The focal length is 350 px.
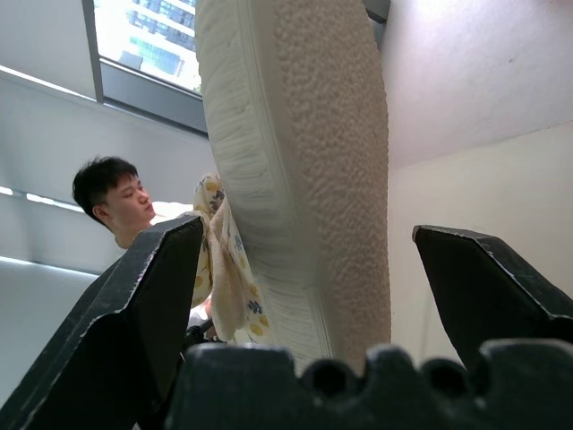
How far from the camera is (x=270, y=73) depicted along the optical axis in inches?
2.86

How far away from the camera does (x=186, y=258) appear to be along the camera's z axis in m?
0.084

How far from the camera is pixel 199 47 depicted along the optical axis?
0.090 m

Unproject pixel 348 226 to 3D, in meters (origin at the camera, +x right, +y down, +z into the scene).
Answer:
(0.015, 0.003, 0.083)

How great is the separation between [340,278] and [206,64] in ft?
0.198

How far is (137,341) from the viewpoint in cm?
6.1

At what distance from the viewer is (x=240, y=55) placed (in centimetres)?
7.5

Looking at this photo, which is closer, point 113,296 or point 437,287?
point 113,296

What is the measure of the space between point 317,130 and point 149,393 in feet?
0.204

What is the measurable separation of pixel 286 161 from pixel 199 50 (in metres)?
0.041

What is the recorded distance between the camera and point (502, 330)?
0.068 meters

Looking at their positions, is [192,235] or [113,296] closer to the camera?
[113,296]

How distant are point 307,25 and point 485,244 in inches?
2.37

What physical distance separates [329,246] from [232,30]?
0.051 m

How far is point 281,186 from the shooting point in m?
0.075

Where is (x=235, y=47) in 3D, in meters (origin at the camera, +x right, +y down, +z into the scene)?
(-0.010, -0.035, 0.075)

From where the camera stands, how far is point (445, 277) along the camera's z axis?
8.8 centimetres

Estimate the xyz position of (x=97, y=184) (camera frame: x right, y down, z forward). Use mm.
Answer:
(-461, -69, 869)

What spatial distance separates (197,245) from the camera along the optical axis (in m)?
0.092

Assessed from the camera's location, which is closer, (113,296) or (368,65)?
(113,296)
